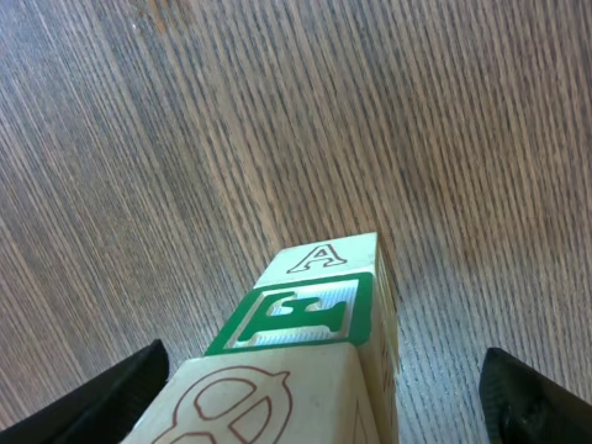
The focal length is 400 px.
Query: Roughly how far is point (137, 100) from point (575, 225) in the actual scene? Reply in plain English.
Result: That's roughly 0.129 m.
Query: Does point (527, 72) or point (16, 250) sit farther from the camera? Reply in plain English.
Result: Farther: point (16, 250)
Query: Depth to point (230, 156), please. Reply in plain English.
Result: That's 0.119 m.
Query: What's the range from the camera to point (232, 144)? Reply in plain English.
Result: Somewhere near 0.118 m.
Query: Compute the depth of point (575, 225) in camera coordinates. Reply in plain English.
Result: About 0.104 m.
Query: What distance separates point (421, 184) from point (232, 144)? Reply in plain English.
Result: Looks like 0.055 m.
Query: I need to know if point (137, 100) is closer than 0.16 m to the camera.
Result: yep
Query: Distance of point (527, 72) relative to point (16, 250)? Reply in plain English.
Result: Roughly 0.170 m in a straight line.
